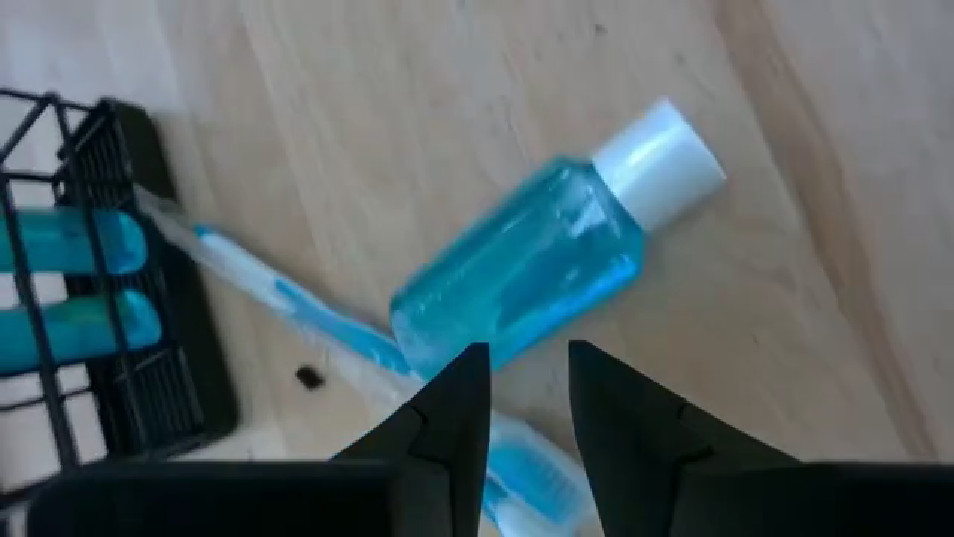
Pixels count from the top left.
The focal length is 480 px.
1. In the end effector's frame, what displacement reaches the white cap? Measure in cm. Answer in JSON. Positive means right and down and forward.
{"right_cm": 2.9, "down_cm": -4.0, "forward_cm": 1.1}
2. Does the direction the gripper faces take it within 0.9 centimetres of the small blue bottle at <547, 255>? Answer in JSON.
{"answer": false}
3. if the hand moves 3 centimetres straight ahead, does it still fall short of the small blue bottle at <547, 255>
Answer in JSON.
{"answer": false}
